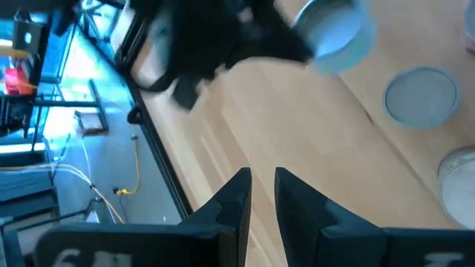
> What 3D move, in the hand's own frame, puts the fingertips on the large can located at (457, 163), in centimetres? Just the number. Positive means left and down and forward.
(-17.9, 3.8, 9.0)
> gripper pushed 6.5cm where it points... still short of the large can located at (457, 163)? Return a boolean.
true
